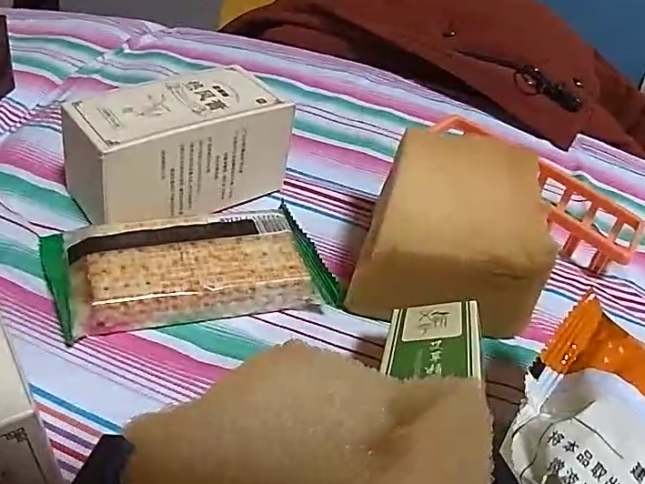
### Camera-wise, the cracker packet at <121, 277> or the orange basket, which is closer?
The cracker packet is closer.

